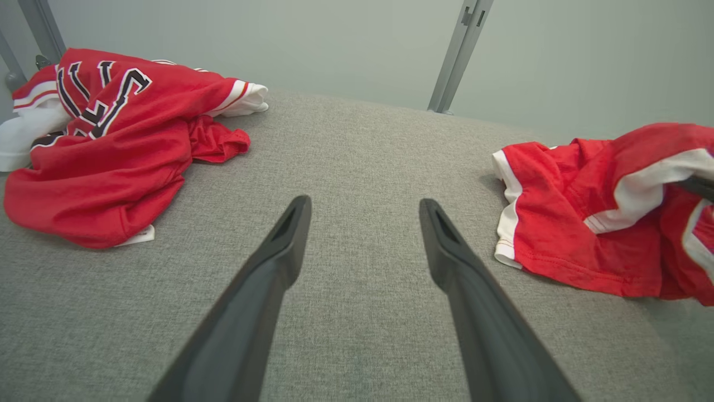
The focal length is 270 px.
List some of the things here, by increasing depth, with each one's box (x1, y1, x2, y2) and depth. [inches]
- red jersey: [4, 49, 267, 248], 7.8 in
- red jersey: [494, 123, 714, 305], 8.7 in

